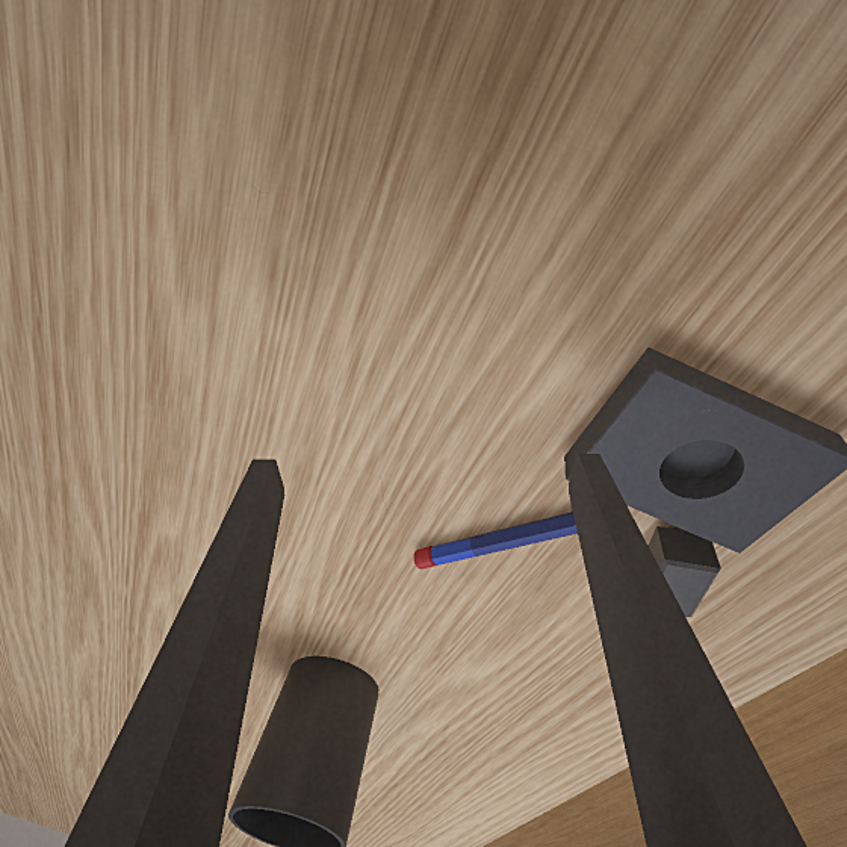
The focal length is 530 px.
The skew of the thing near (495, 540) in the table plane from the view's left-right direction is 30 deg.
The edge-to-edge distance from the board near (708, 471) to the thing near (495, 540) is 0.8 centimetres.
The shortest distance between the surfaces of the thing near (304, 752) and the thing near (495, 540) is 11.1 centimetres.
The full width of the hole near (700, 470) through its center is 2.5 centimetres.
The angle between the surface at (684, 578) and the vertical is 90 deg.
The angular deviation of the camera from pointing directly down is 38 deg.
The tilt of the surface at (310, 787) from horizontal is 88 deg.
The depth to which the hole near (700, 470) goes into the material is 1.0 centimetres.
